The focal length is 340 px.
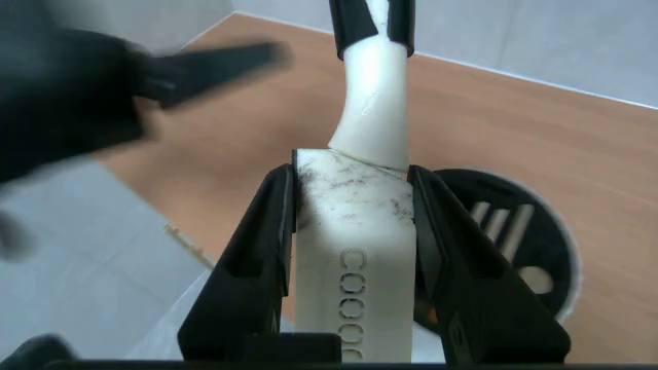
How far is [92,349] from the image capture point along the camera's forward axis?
1.108m

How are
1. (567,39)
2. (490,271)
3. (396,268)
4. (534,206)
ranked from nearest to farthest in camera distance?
(490,271) < (396,268) < (534,206) < (567,39)

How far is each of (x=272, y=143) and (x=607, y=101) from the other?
607mm

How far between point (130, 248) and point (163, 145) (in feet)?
1.684

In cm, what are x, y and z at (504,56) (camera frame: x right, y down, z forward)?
(34.3, -25.0, 64.7)

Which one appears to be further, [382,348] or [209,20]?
[209,20]

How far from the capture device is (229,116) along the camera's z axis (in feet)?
2.510

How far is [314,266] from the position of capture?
0.404 feet

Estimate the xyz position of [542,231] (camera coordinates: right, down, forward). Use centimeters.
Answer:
(16.0, 3.5, 24.9)

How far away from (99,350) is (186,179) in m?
0.891

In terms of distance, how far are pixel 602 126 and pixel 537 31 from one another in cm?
19.7

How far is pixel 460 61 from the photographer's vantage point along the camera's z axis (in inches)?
28.03

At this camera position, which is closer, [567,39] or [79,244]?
[567,39]

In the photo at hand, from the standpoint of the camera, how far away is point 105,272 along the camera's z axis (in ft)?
3.423

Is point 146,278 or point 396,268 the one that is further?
point 146,278

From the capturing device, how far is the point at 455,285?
8.3 centimetres

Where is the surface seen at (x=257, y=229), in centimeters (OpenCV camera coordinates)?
(-2.0, 1.3, 9.7)

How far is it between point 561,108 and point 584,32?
0.123m

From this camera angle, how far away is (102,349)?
3.738 ft

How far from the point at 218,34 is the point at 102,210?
0.623 meters

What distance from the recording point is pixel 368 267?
0.121m

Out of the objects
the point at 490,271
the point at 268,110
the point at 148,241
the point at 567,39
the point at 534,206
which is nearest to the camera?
the point at 490,271

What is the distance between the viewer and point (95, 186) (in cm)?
92.2
